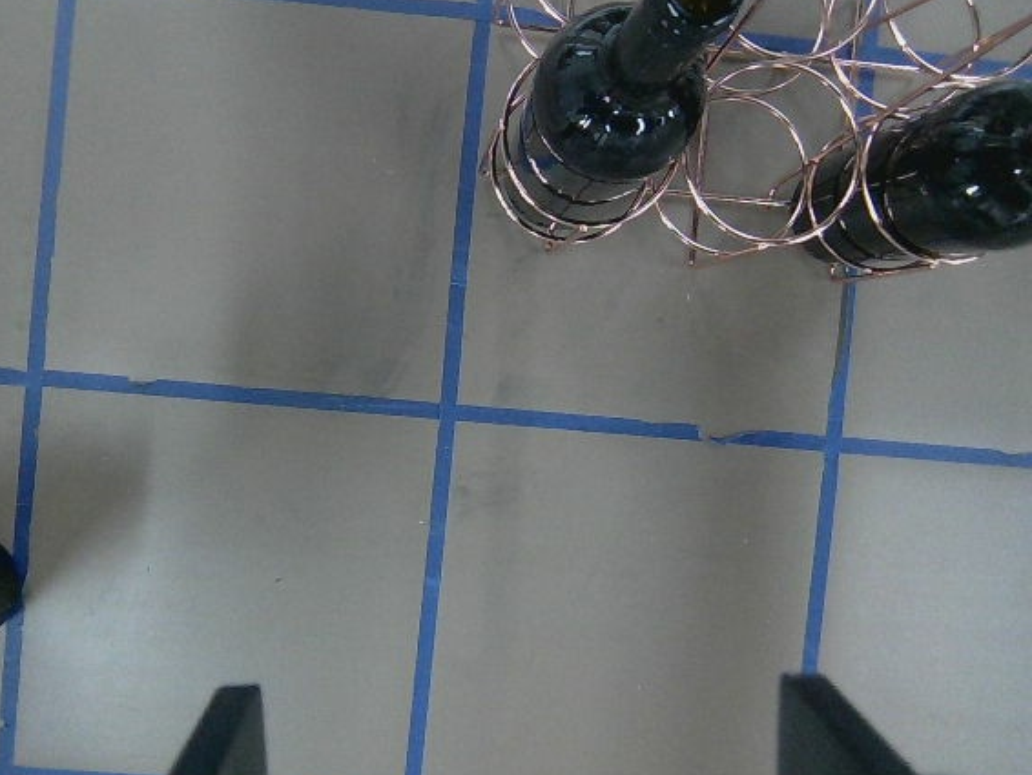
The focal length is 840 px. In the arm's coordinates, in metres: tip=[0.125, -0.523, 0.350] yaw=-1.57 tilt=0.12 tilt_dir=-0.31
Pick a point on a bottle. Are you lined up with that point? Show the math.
Bottle: pixel (617, 95)
Going straight down, the gripper lands at: (453, 497)
Error right in the picture ≈ 0.060 m
Error up in the picture ≈ 0.176 m
Picture right, in the arm's axes = (cos(yaw), sin(yaw)) = (cos(-1.57), sin(-1.57)) = (0.001, -1.000)
Picture up, in the arm's axes = (-sin(yaw), cos(yaw)) = (1.000, 0.001)
Move = error right × picture right + error up × picture up = 0.060 × (0.001, -1.000) + 0.176 × (1.000, 0.001) = (0.176, -0.060) m
Goal = tip + move = (0.125, -0.523) + (0.176, -0.060) = (0.301, -0.583) m
Distance to move = √(0.176² + (-0.060)²) = 0.186 m
Lined up (within 0.02 m)? 0.186 ≥ 0.02, so no
